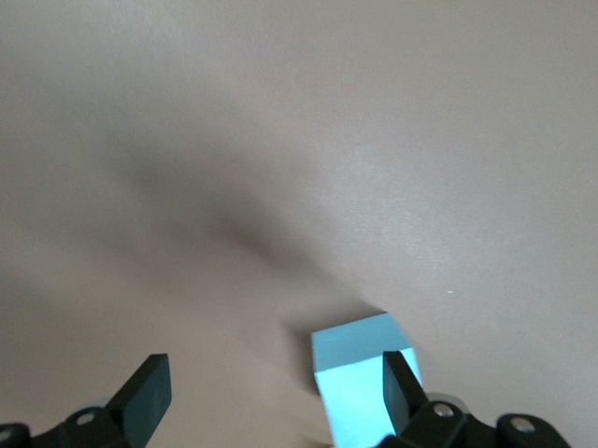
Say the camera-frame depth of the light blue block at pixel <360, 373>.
21.4 cm

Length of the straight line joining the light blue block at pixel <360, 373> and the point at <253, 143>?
16.6 cm

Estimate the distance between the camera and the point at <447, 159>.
25.7 cm

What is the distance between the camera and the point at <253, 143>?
25.3 cm

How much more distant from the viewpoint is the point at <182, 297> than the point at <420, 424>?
17.1 cm

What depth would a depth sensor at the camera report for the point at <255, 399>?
28.0 cm

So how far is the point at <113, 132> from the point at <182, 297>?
12.7 cm

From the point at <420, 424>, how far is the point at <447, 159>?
20.2 cm

